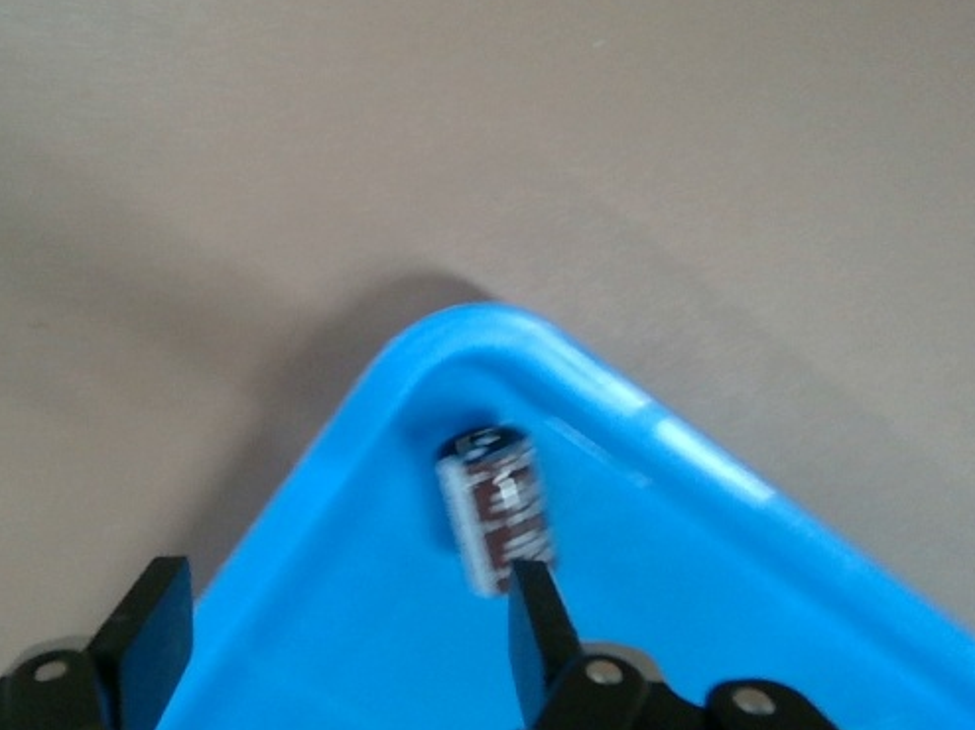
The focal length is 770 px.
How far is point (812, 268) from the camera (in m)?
0.253
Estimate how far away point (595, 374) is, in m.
0.222
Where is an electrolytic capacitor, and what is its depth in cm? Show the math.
Location: (493, 488)
Edges: (451, 521), (542, 496)
Size in pixels = sqrt((542 - 451)^2 + (521 - 496)^2) = 94 px
Actual size ≈ 2.9 cm
Distance from the camera = focal length * actual size / size in pixels = 770 * 2.9 / 94 = 23.8 cm
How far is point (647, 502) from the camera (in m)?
0.259
